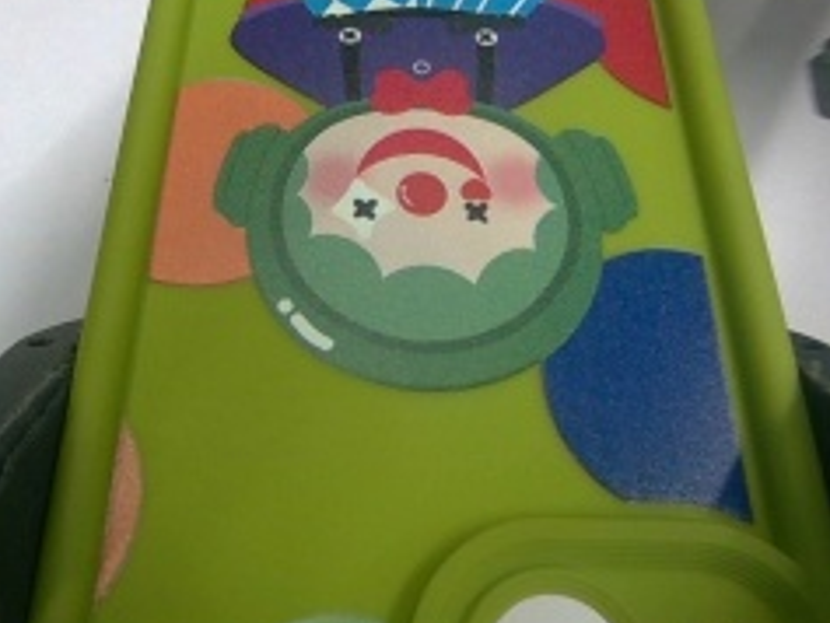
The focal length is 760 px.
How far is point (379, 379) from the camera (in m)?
0.072
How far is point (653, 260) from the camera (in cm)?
7.7
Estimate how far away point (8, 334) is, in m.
0.176
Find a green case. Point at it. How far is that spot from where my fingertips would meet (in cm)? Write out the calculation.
Where the fingertips would meet: at (408, 361), depth ~ 11.4 cm
Green case: at (443, 505), depth ~ 6.7 cm
Forward = object depth - fingertip depth = 6.7 - 11.4 = -4.7 cm
Right of the fingertips ~ -0.1 cm
Down from the fingertips ~ 1.0 cm
Total distance = sqrt(forward**2 + right**2 + down**2) = sqrt((-4.7)**2 + (-0.1)**2 + 1.0**2) = 4.8 cm
